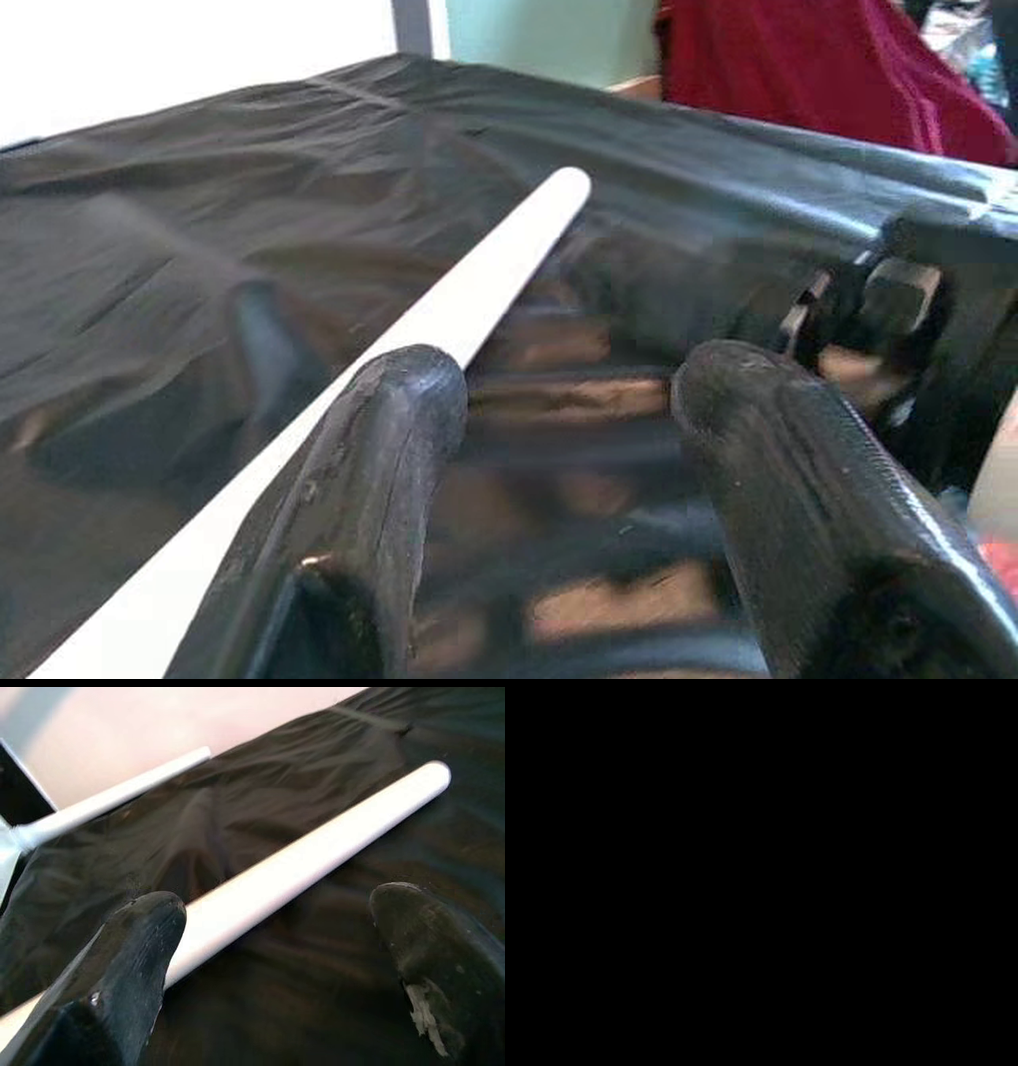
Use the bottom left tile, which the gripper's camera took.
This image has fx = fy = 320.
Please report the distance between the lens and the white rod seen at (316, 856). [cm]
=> Somewhere near 20.7 cm.
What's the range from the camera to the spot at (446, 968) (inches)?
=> Approximately 2.7 in.
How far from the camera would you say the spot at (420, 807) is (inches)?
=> Close to 9.5 in.
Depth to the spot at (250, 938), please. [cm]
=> About 19.1 cm.
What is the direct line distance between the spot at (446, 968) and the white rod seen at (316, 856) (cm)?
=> That's roughly 14.2 cm.
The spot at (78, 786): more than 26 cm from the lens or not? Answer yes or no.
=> yes
